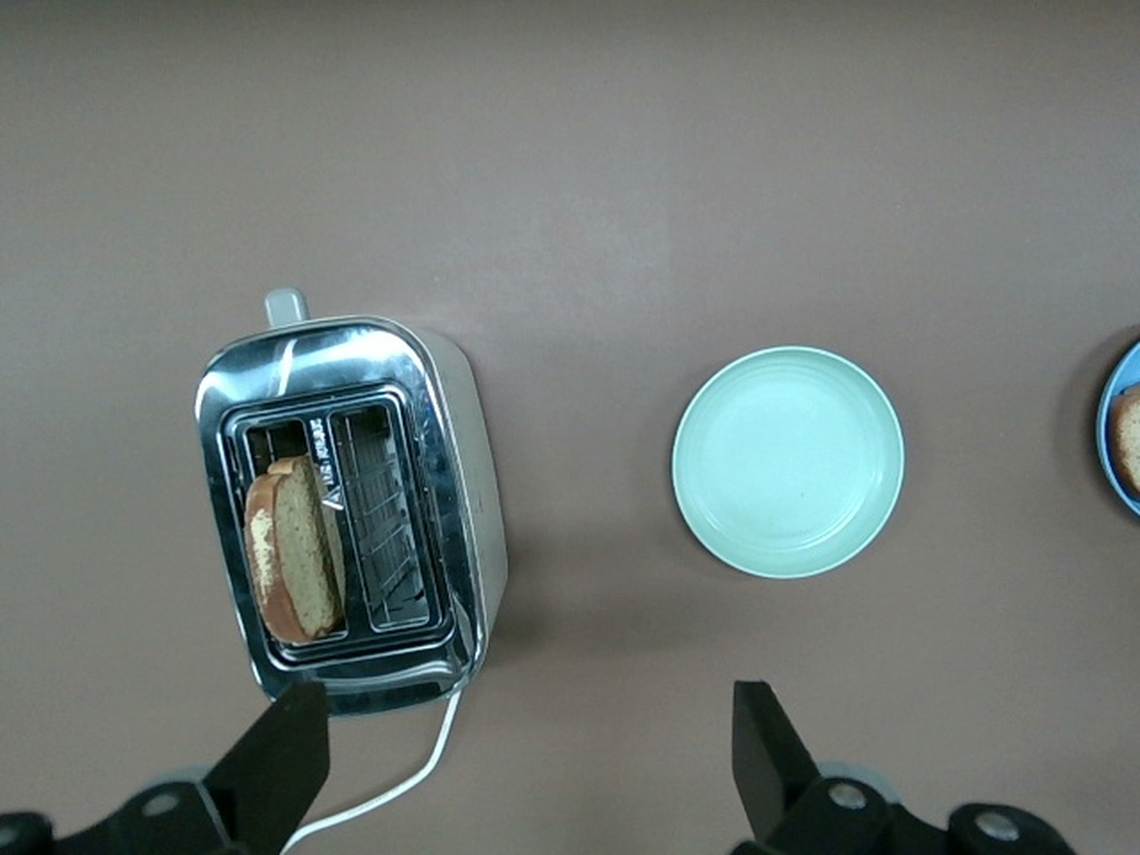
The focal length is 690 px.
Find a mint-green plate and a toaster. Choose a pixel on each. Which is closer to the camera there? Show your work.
Mint-green plate: at (789, 455), depth ≈ 60.1 cm
Toaster: at (369, 396), depth ≈ 41.5 cm
Comparison: 41.5 < 60.1
Closer: toaster
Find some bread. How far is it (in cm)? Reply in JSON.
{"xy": [291, 556], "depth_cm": 39.0}
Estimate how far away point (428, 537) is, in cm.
42.2
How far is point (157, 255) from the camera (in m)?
0.58
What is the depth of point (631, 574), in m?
0.61
